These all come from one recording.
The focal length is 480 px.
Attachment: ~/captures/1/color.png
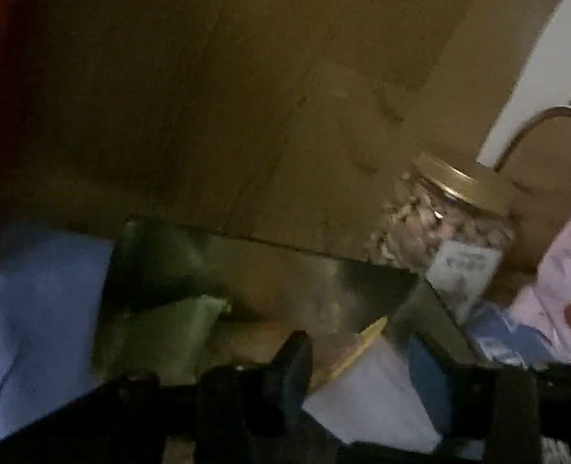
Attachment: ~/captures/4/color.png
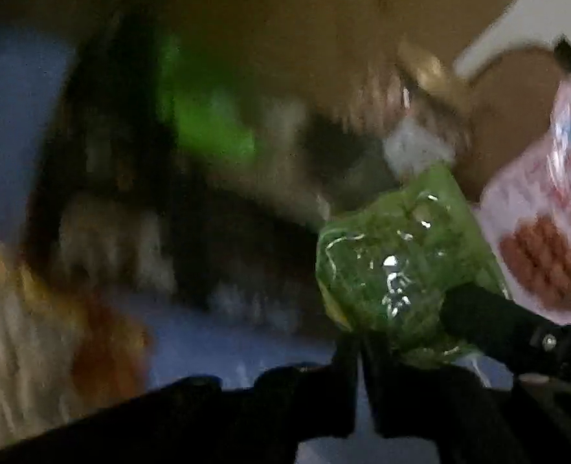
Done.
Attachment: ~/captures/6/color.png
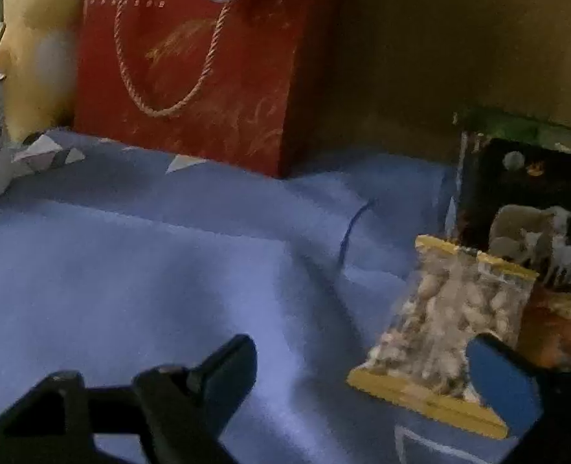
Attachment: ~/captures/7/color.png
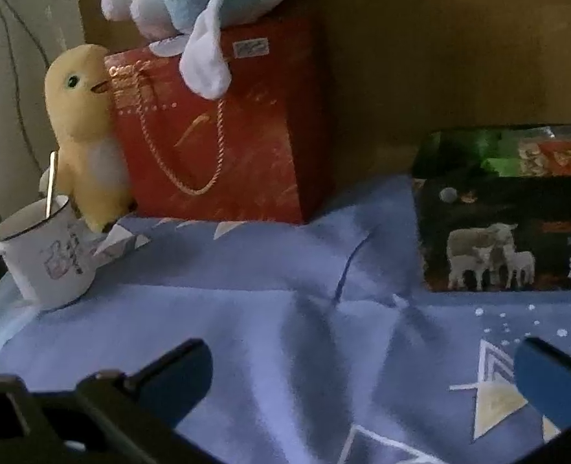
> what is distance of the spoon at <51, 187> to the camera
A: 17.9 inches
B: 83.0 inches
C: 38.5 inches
A: 17.9 inches
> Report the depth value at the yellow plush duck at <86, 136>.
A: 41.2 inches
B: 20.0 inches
B: 20.0 inches
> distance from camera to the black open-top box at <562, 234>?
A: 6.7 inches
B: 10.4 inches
B: 10.4 inches
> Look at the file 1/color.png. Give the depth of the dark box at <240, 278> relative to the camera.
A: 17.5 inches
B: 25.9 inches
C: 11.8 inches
C: 11.8 inches
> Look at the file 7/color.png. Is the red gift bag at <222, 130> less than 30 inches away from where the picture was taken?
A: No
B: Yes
B: Yes
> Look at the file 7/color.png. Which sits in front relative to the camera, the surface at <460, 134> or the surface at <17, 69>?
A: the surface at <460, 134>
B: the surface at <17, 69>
A: the surface at <460, 134>
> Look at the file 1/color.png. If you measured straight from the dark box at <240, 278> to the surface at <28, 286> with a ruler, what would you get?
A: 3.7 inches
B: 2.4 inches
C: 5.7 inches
C: 5.7 inches
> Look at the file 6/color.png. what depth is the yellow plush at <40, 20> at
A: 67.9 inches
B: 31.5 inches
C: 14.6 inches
C: 14.6 inches
